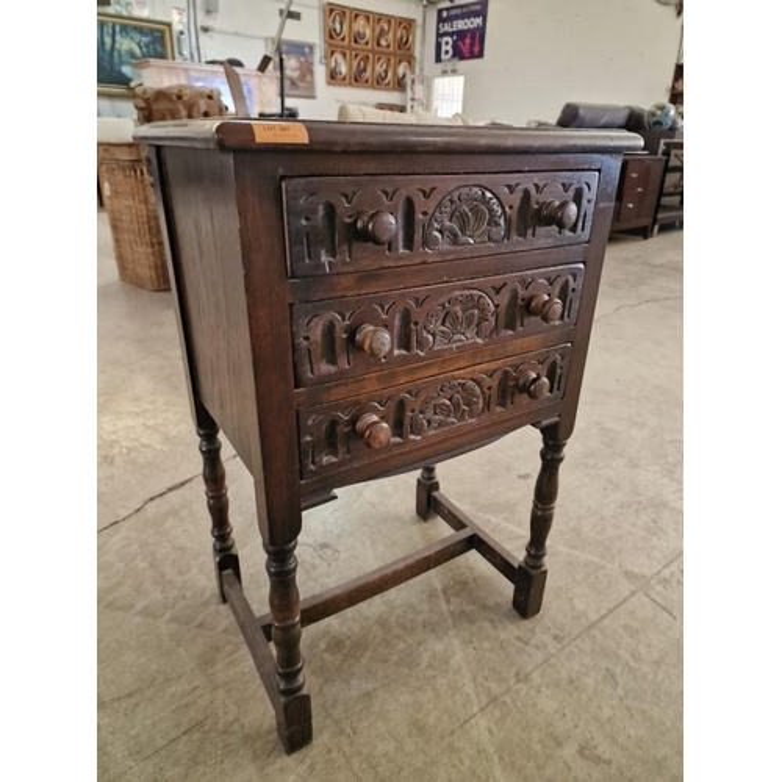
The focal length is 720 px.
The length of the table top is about 20.2 in.
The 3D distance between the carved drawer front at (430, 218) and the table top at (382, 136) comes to 4.4 in.
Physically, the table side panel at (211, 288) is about 14.8 in in length.
